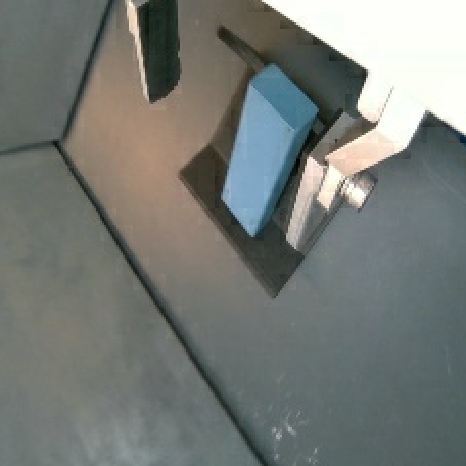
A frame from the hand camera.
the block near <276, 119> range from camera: 20 cm.
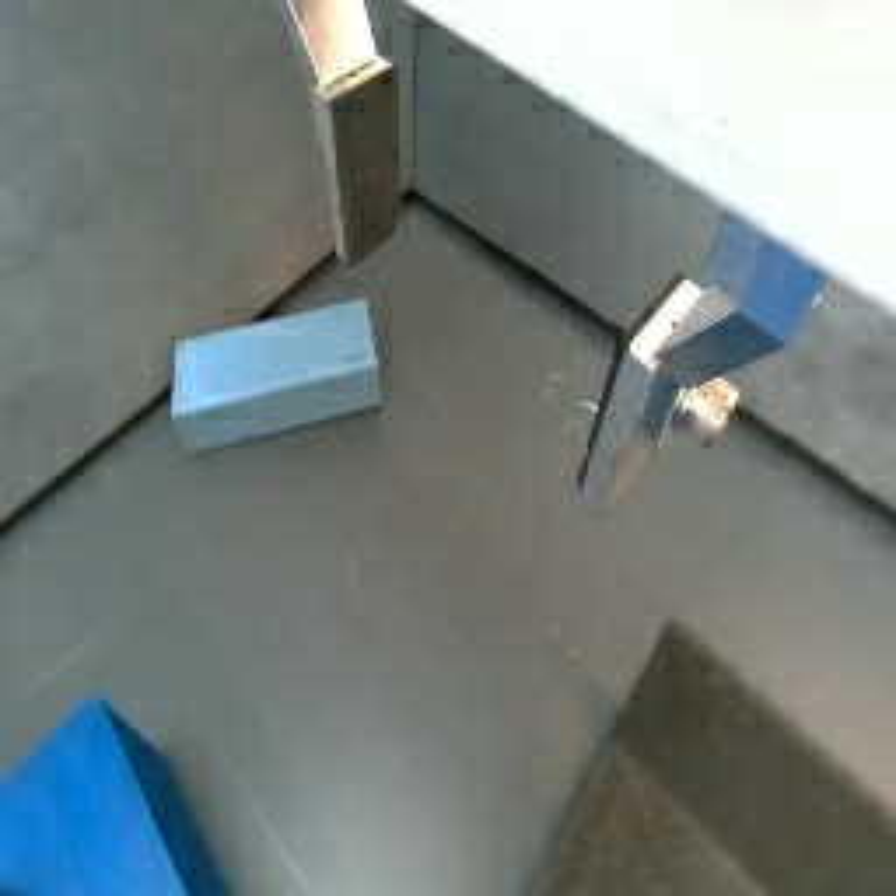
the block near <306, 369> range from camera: 27 cm.
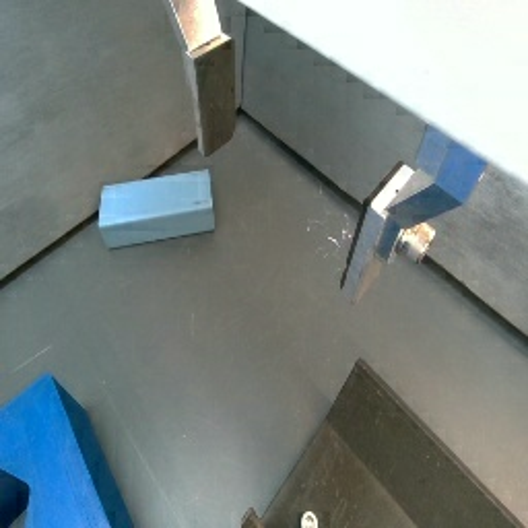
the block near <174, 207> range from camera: 29 cm.
